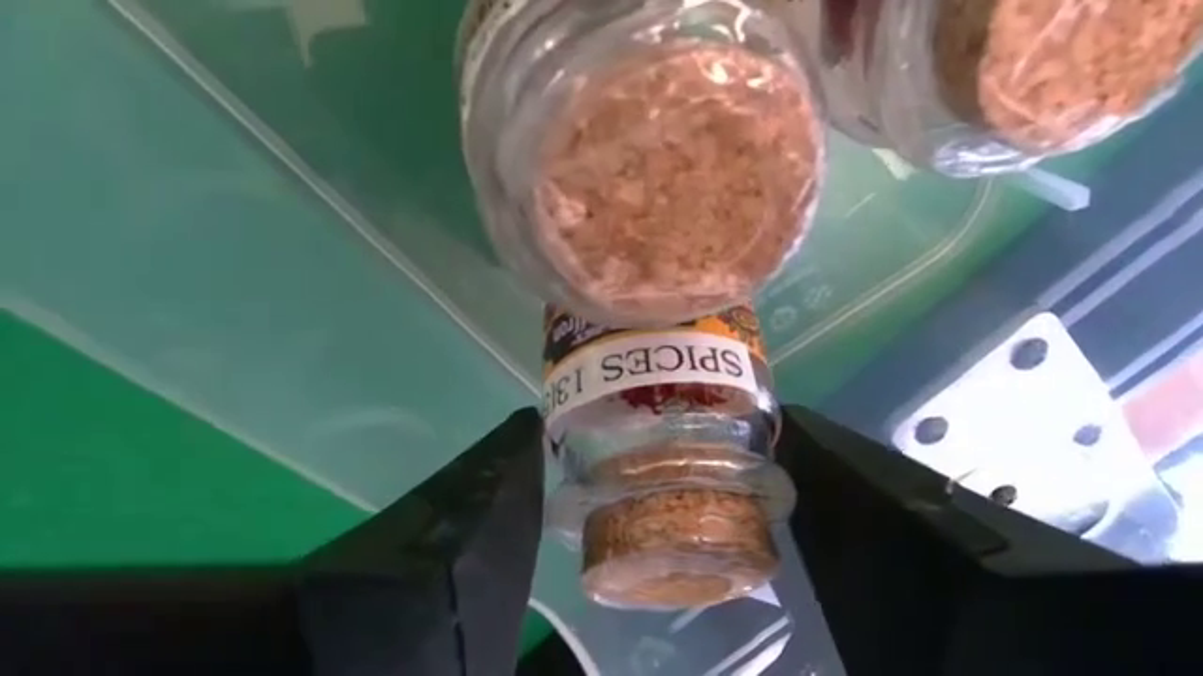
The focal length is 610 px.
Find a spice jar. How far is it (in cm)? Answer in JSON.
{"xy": [641, 111], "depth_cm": 6.4}
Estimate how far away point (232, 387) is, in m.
0.13
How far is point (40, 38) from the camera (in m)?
0.09
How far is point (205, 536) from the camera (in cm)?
15.9
